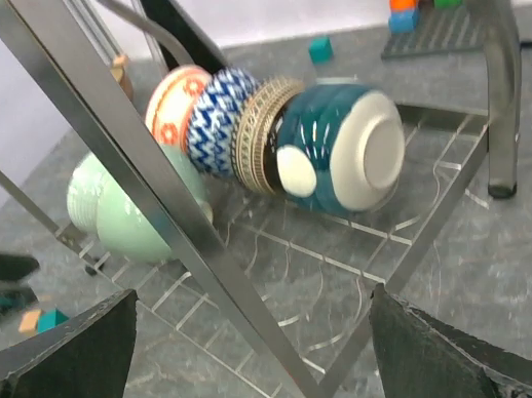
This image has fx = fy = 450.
The separation between the fingertips and the blue-and-white bowl at pixel (x=216, y=113) measures 30.7 cm.
For the fingertips to be even with the wooden block at pixel (x=28, y=325), the arm must advance 16.7 cm.
Centering the tool tip on the wooden block at pixel (x=28, y=325) calls for a sideways translation of 26.0 cm left.
